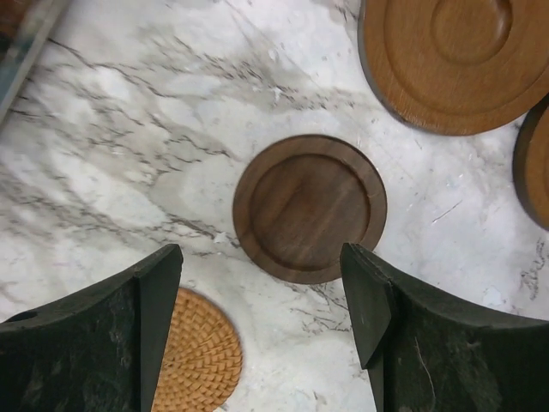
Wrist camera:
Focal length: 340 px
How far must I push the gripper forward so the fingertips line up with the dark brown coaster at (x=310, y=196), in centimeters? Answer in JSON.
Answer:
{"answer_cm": 4.7}
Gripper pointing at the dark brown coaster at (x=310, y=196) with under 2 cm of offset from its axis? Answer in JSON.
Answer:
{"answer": false}
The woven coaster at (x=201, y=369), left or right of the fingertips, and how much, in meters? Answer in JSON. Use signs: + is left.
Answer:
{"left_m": 0.044}
